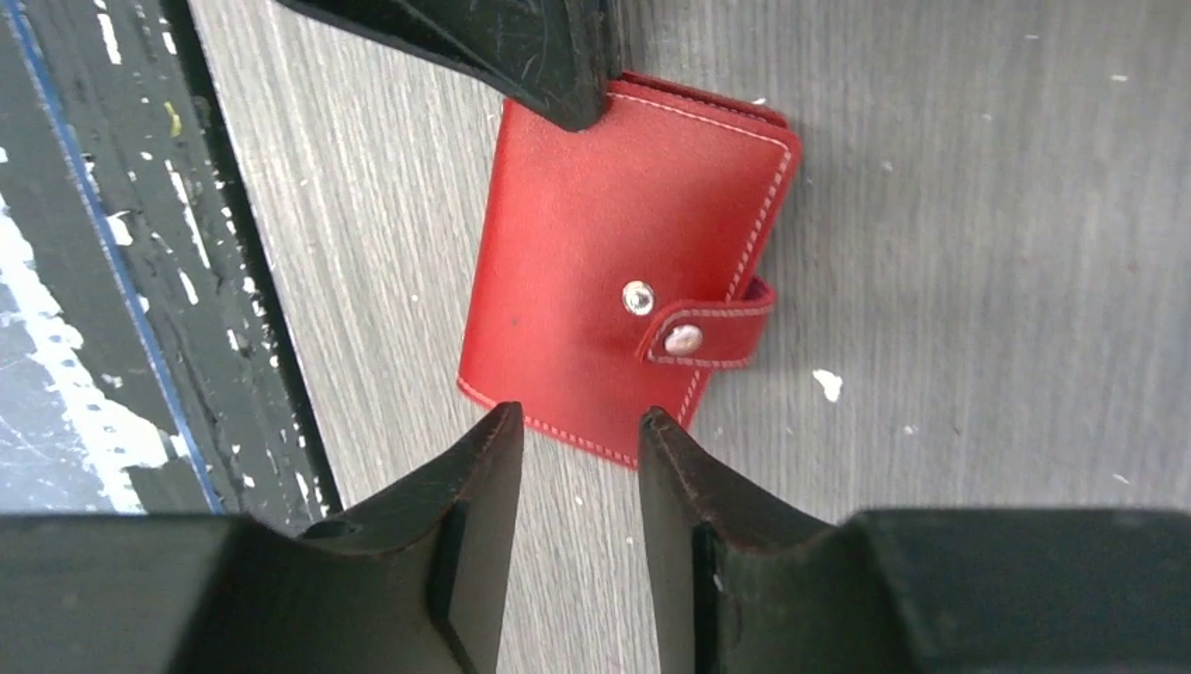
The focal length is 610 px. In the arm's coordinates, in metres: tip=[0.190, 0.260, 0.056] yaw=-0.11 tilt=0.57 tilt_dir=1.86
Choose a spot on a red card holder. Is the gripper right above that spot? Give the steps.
Red card holder: at (622, 305)
Where the gripper would land: (601, 374)
Gap right in the picture ≈ 0.007 m
Gap up in the picture ≈ 0.022 m
Picture right, in the arm's axes = (cos(yaw), sin(yaw)) = (cos(-0.11), sin(-0.11)) = (0.994, -0.110)
Picture up, in the arm's axes = (-sin(yaw), cos(yaw)) = (0.110, 0.994)
Move = gap right × picture right + gap up × picture up = 0.007 × (0.994, -0.110) + 0.022 × (0.110, 0.994) = (0.009, 0.021) m
Target = tip + move = (0.190, 0.260) + (0.009, 0.021) = (0.199, 0.281) m
Length of the move = √(0.009² + 0.021²) = 0.023 m
Lined up (within 0.02 m)? 0.023 ≥ 0.02, so no
